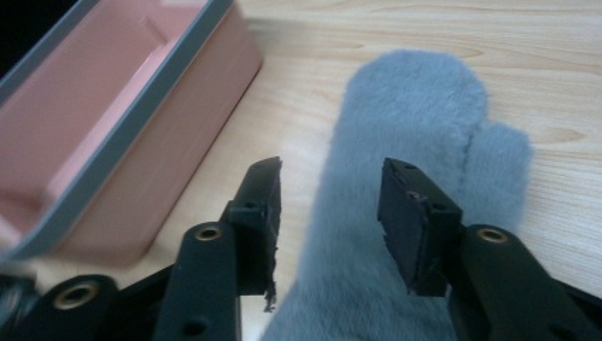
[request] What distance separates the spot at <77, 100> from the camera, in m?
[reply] 0.336 metres
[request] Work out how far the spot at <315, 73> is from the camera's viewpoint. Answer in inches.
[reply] 11.3 inches
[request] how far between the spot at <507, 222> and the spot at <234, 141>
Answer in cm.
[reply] 21.2 centimetres
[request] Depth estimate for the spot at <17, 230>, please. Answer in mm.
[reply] 245 millimetres
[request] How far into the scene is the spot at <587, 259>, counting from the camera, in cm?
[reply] 16.2 centimetres
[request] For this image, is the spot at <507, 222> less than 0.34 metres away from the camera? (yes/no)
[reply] Yes
